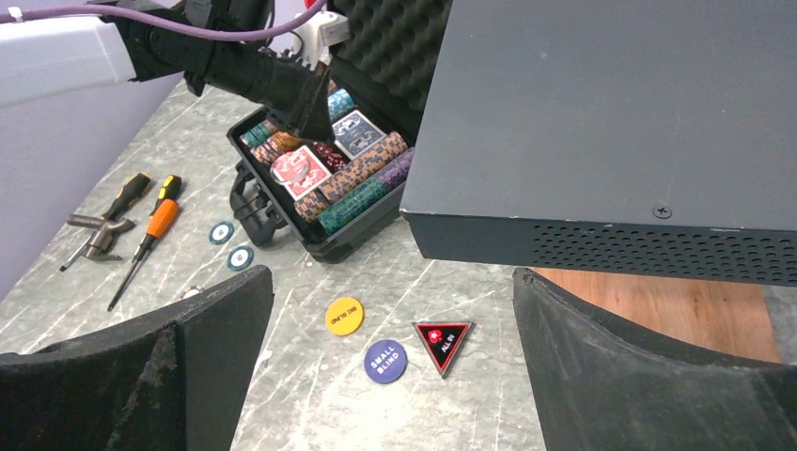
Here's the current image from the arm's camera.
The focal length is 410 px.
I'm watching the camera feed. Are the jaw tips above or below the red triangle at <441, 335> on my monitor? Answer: Above.
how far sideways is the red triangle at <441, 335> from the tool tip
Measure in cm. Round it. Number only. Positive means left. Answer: -4
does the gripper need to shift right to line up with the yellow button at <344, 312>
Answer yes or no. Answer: No.
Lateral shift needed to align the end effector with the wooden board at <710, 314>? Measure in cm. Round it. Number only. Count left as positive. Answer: -30
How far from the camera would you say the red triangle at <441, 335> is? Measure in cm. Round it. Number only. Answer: 45
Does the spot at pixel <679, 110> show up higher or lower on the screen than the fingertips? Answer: Higher.
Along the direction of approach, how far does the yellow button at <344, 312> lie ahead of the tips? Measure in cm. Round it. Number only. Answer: 16
